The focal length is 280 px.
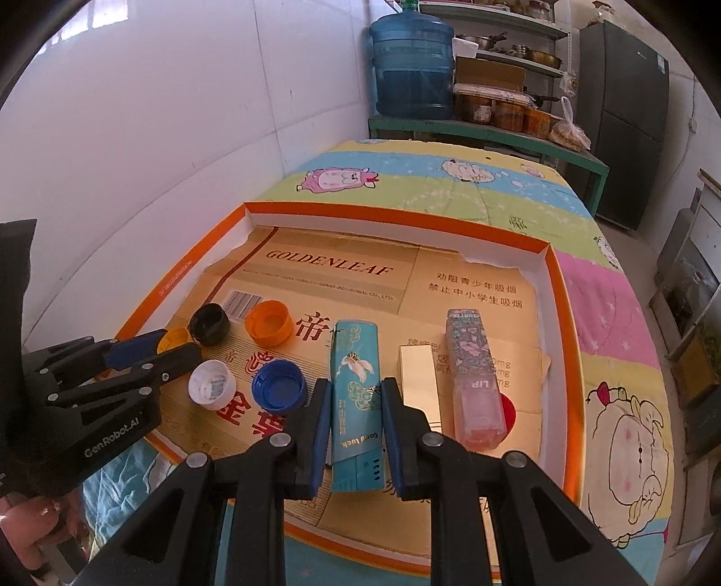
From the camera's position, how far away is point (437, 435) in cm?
8.1

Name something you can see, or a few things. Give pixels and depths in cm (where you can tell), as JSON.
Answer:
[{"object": "blue water jug", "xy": [411, 68]}, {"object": "clear pink lip-product package", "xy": [473, 379]}, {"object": "gold box", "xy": [419, 383], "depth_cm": 13.2}, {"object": "white wall", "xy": [180, 113], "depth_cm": 20.1}, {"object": "teal rectangular box", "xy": [356, 406], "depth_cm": 11.1}, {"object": "dark refrigerator", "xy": [624, 122]}]

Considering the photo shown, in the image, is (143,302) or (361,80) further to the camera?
(361,80)

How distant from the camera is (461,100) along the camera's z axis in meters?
0.650

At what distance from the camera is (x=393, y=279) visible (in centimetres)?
20.8

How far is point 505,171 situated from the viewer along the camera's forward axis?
383 millimetres

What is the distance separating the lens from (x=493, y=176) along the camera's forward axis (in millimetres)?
364

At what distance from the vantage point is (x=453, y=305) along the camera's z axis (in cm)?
18.6

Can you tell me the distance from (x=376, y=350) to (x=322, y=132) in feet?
1.848

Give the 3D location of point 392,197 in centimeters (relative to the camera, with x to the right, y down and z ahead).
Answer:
(4.2, -14.3, 31.3)

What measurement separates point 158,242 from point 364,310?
24.0cm

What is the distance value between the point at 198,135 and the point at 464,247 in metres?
0.324

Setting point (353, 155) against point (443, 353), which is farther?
point (353, 155)

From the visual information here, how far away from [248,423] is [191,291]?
142mm

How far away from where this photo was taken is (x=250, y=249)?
254 millimetres

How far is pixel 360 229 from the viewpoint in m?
0.243

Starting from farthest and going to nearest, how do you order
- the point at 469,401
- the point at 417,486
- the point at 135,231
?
the point at 135,231
the point at 469,401
the point at 417,486

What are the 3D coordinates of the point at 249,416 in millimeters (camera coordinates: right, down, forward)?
(-62, 59, 144)
